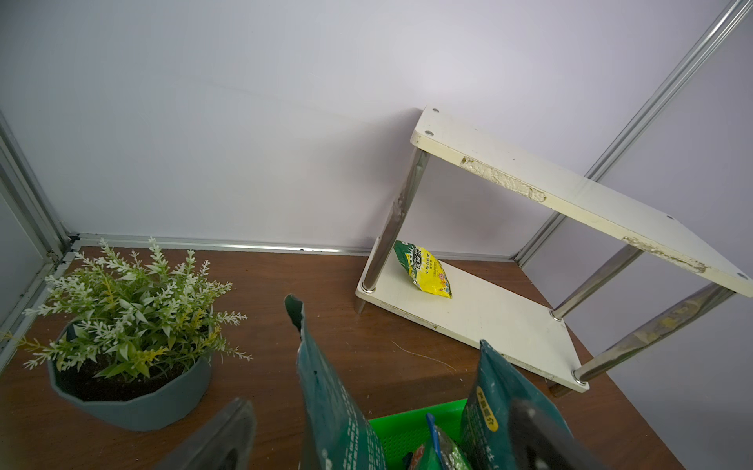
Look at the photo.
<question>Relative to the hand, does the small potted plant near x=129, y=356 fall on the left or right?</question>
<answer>Left.</answer>
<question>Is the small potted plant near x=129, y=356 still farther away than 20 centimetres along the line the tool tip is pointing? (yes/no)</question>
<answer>No.</answer>
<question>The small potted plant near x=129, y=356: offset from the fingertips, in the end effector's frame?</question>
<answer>21.3 centimetres to the left, 8.8 centimetres down and 10.3 centimetres forward.</answer>
